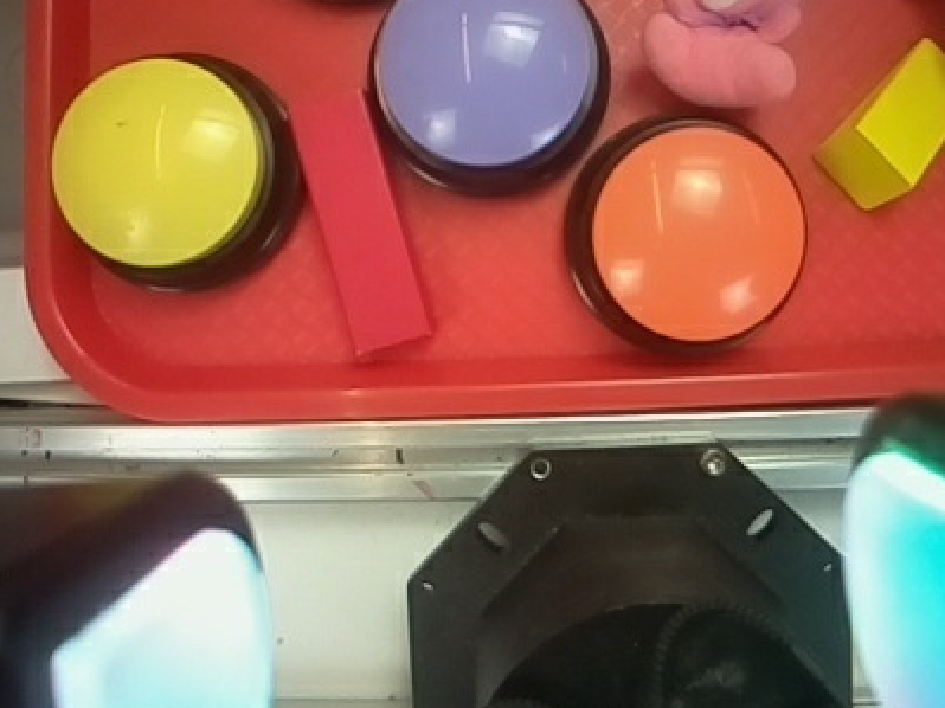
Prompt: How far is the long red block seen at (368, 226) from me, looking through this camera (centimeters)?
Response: It's roughly 28.5 cm from the lens.

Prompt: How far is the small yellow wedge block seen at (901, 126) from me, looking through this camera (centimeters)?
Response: It's roughly 27.7 cm from the lens.

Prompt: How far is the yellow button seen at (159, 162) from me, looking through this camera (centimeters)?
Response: It's roughly 26.4 cm from the lens.

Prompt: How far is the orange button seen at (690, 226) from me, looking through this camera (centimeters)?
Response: It's roughly 26.2 cm from the lens.

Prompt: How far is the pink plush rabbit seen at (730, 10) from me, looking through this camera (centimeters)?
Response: It's roughly 26.4 cm from the lens.

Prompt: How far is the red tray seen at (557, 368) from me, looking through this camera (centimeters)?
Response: It's roughly 28.8 cm from the lens.

